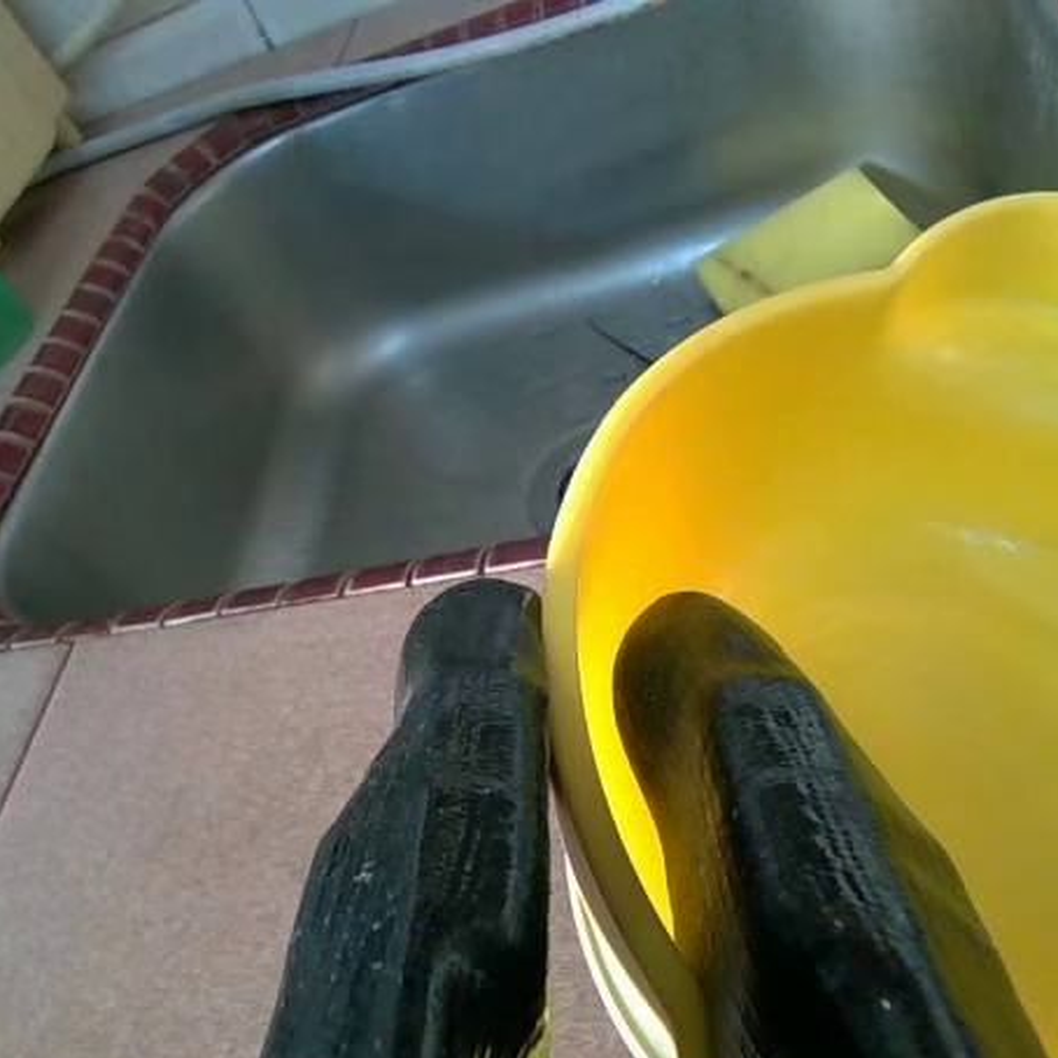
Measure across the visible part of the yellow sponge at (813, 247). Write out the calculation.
Actual size ~ 9.1 cm
Endpoints: (716, 304), (890, 203)
Size in the image = sqrt((890 - 716)**2 + (304 - 203)**2) = 201 px
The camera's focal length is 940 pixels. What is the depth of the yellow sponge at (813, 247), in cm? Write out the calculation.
Depth = focal length * actual size / size in the image = 940 * 9.1 / 201 = 42.6 cm
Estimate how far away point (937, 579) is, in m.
0.148
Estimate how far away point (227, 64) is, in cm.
54.1
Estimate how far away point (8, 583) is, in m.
0.337
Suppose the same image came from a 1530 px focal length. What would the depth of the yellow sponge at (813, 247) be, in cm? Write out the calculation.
Depth = focal length * actual size / size in the image = 1530 * 9.1 / 201 = 69.3 cm
